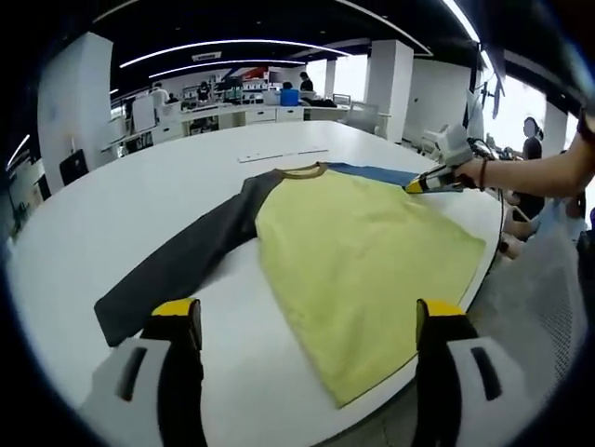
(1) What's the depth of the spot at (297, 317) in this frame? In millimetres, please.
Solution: The depth is 183 mm.
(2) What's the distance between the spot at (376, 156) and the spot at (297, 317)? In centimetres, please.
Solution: Looks like 60.3 cm.
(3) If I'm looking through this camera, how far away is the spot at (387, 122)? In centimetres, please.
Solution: The camera is 352.2 cm from the spot at (387, 122).
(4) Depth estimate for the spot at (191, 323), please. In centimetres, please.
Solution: The spot at (191, 323) sits about 7.1 cm away.
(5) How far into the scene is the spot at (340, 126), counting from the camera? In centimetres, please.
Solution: Close to 107.4 cm.
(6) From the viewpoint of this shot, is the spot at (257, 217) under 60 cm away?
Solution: Yes
